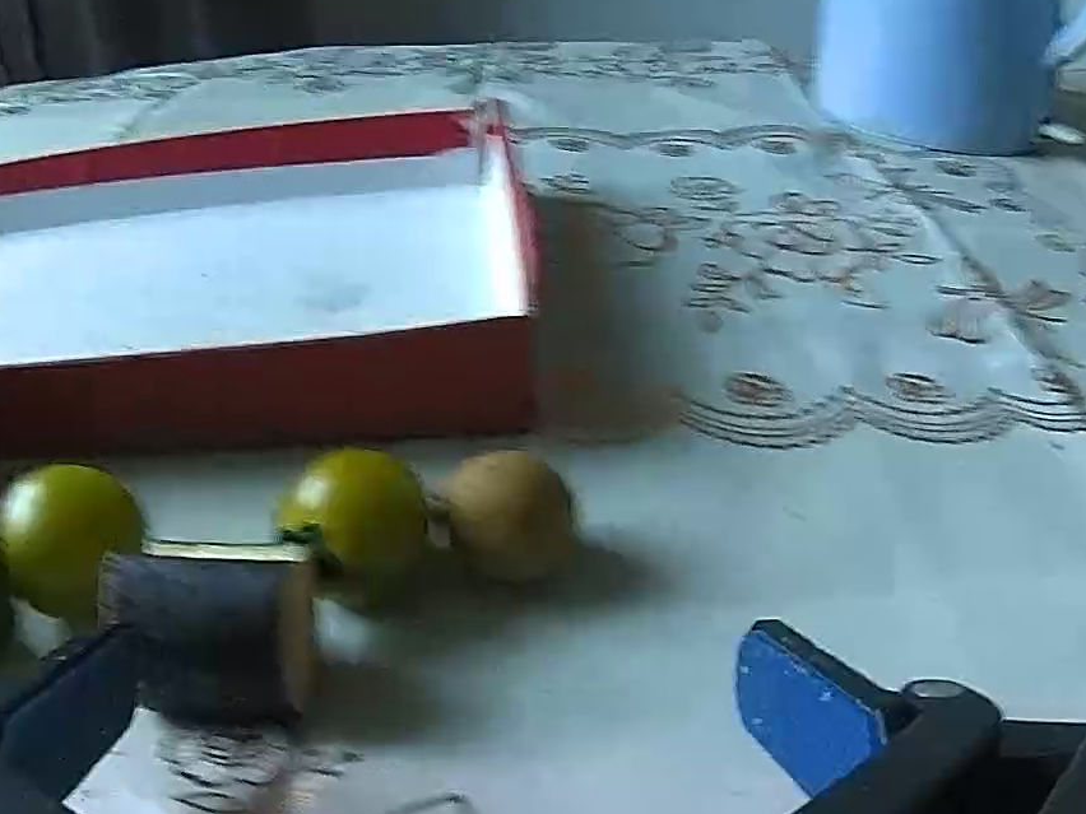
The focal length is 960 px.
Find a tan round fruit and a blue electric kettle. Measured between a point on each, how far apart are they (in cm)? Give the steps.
Tan round fruit: pixel (506, 501), depth ≈ 19.9 cm
Blue electric kettle: pixel (945, 41), depth ≈ 43.8 cm
Offset in the image plane ≈ 33.8 cm
Depth offset = 43.8 - 19.9 = 23.9 cm
Distance = sqrt(offset in the image plane^2 + depth offset^2) = sqrt(33.8^2 + 23.9^2) = 41.4 cm
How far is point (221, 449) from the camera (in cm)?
25.7
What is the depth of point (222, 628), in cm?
16.4
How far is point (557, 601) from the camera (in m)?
0.203
